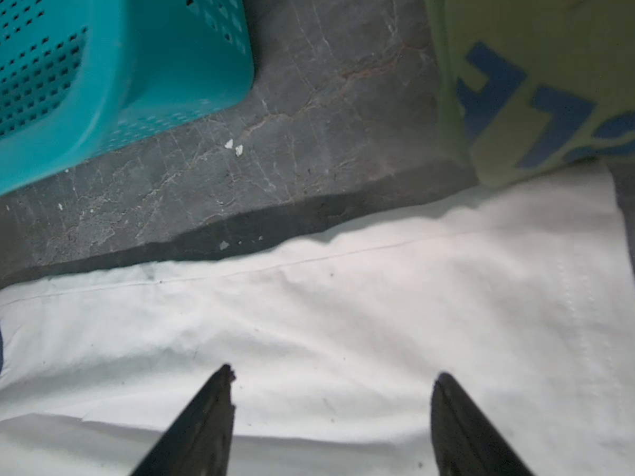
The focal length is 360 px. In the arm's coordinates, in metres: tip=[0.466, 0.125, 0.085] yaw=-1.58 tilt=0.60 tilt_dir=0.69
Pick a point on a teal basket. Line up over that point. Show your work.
Teal basket: pixel (46, 19)
Spot straight below the gripper: (403, 303)
Error right in the picture ~ -0.244 m
Error up in the picture ~ 0.154 m
Picture right, in the arm's axes = (cos(yaw), sin(yaw)) = (cos(-1.58), sin(-1.58)) = (-0.009, -1.000)
Picture up, in the arm's axes = (-sin(yaw), cos(yaw)) = (1.000, -0.009)
Move = error right * picture right + error up * picture up = -0.244 * (-0.009, -1.000) + 0.154 * (1.000, -0.009) = (0.156, 0.243) m
New position = tip + move = (0.466, 0.125) + (0.156, 0.243) = (0.622, 0.368) m
Length of the move = sqrt(0.156**2 + 0.243**2) = 0.289 m
Lined up before moving (within 0.02 m)? 0.289 >= 0.02, so no
